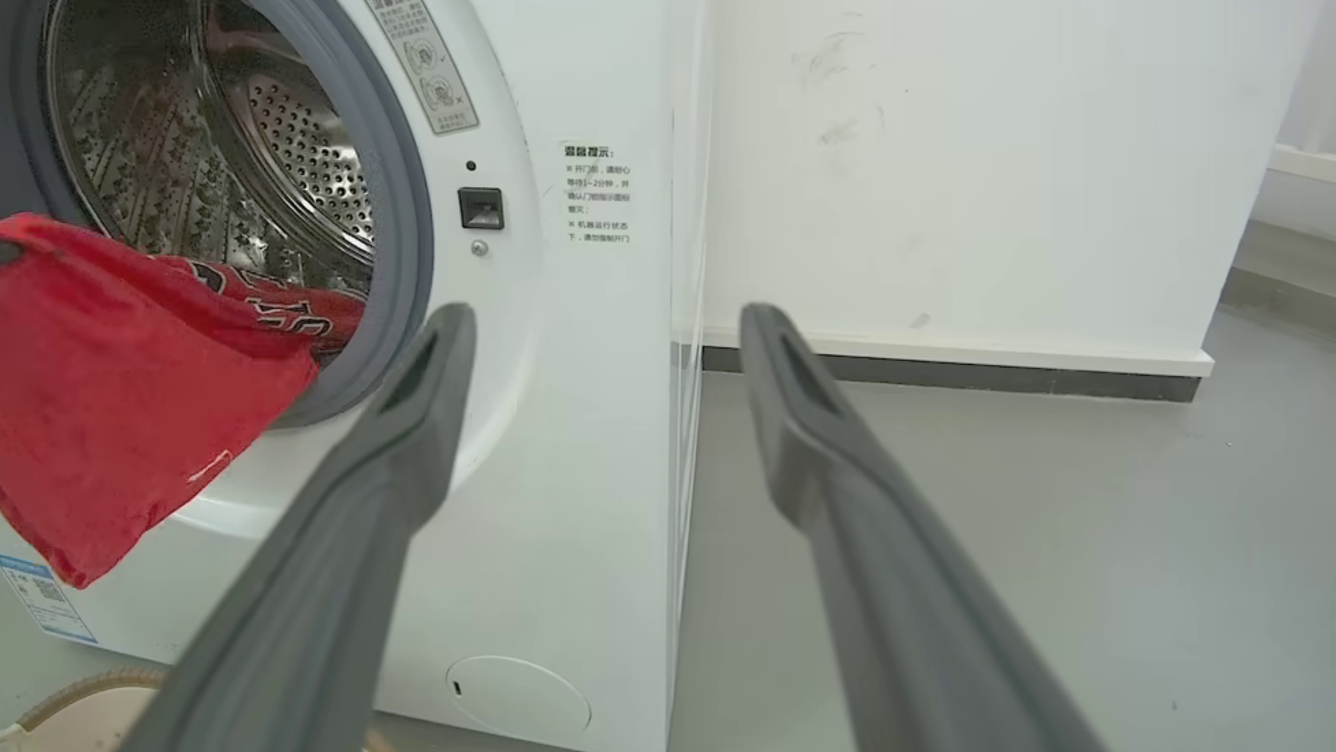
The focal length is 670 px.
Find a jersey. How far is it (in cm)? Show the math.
Location: (96, 402)
Endpoints: (6, 218), (231, 461)
Size in pixels = sqrt((231 - 6)**2 + (461 - 218)**2) = 331 px
True size ~ 15.0 cm
Distance = focal length * true size / size in pixels = 670 * 15.0 / 331 = 30.4 cm
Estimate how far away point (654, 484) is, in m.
0.380
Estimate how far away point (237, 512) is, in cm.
48.6
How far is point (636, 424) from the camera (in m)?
0.362
